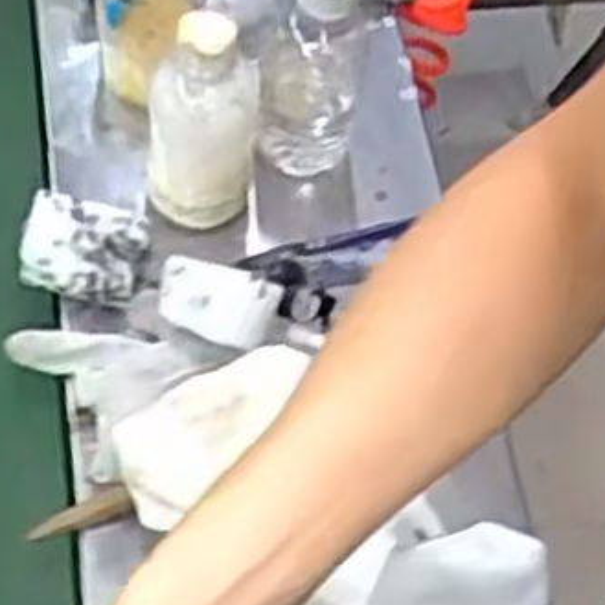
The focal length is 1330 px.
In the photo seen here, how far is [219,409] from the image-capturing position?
2.039ft

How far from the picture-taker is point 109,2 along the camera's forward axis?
816 mm

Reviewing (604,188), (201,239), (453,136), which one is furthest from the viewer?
(453,136)

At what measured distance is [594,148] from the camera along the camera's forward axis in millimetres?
437

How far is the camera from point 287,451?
444 millimetres

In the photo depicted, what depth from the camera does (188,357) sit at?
681mm

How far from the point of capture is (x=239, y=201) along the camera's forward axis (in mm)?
766

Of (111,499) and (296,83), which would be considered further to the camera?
(296,83)

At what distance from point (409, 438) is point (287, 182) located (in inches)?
14.74

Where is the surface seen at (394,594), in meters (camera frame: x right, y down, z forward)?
(0.044, 0.140, 0.632)

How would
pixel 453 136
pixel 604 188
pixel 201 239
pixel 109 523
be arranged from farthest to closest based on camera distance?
pixel 453 136
pixel 201 239
pixel 109 523
pixel 604 188

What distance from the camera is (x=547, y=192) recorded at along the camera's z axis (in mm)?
444

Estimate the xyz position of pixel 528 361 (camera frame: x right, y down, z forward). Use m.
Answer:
(0.078, 0.021, 0.463)

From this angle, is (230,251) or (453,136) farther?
(453,136)

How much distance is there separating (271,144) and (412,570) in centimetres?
28.5

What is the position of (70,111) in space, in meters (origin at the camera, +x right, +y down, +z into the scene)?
(-0.142, -0.117, 0.820)

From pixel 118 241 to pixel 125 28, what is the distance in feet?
0.519

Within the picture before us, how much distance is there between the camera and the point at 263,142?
0.795m

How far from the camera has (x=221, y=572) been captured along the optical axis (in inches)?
17.28

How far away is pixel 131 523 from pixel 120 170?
0.234m

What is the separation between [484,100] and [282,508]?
1.107 metres

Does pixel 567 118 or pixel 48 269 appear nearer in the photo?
pixel 567 118
